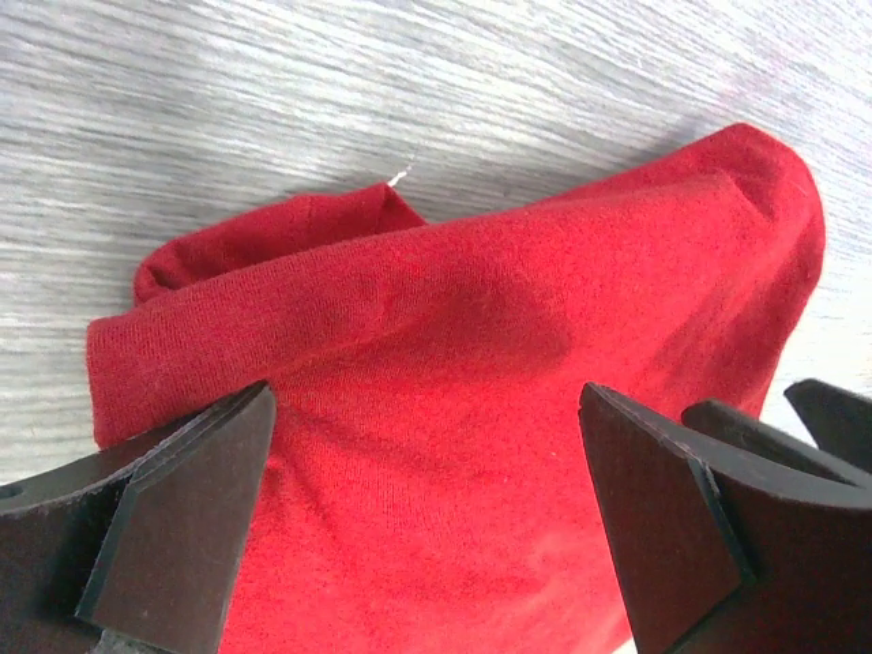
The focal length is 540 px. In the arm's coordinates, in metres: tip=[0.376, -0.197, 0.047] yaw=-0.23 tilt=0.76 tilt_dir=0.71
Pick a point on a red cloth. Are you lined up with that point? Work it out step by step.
Red cloth: pixel (425, 353)
Spot straight below the gripper: (410, 385)
Gap right in the image ≈ 0.003 m
Gap up in the image ≈ 0.010 m
Image right, in the arm's axes = (cos(yaw), sin(yaw)) = (cos(-0.23), sin(-0.23)) = (0.974, -0.228)
Image up, in the arm's axes = (-sin(yaw), cos(yaw)) = (0.228, 0.974)
Move = gap right · image right + gap up · image up = 0.003 · (0.974, -0.228) + 0.010 · (0.228, 0.974) = (0.005, 0.009) m
Goal = tip + move = (0.376, -0.197) + (0.005, 0.009) = (0.381, -0.188) m
Distance to move = √(0.005² + 0.009²) = 0.010 m
Lined up (within 0.02 m)? 0.010 < 0.02, so yes
